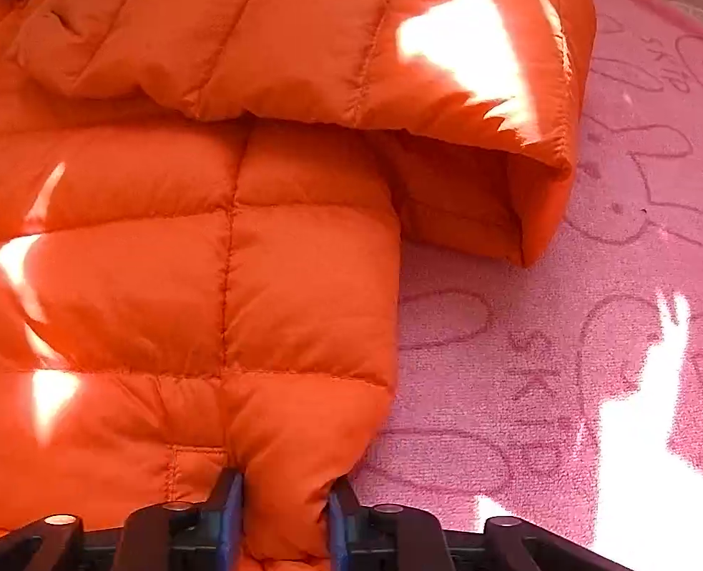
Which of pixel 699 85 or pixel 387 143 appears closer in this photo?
pixel 387 143

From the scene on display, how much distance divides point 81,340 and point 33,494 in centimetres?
5.5

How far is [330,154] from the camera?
194 mm

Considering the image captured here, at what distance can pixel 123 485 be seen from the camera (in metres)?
0.144

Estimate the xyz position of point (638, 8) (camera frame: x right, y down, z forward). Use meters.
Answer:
(0.209, -0.203, 0.307)

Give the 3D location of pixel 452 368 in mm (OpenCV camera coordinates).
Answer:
(37, 29, 192)

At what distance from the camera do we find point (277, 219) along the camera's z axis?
18.3 centimetres

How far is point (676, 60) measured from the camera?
0.284 meters

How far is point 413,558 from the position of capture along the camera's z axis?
0.076m

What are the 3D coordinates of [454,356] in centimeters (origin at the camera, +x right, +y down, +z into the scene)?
(3.8, 2.5, 19.4)

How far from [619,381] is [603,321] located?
2.5 centimetres

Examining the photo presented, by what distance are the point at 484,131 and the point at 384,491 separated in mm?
120

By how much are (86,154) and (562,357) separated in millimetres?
208

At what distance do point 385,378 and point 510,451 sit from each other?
0.185 ft

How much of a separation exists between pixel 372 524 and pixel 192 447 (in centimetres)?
7.7

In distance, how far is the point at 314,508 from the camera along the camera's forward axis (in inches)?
5.36

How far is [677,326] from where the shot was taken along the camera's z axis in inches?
7.89

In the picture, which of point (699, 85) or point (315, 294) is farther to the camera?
point (699, 85)

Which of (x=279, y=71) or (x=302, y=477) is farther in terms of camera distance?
(x=279, y=71)

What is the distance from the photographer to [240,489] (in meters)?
0.132

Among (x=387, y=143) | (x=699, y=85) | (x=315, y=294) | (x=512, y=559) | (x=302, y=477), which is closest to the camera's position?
(x=512, y=559)

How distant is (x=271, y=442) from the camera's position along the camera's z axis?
0.476 feet

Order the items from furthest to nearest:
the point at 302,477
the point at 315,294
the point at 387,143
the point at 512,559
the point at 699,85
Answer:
the point at 699,85, the point at 387,143, the point at 315,294, the point at 302,477, the point at 512,559
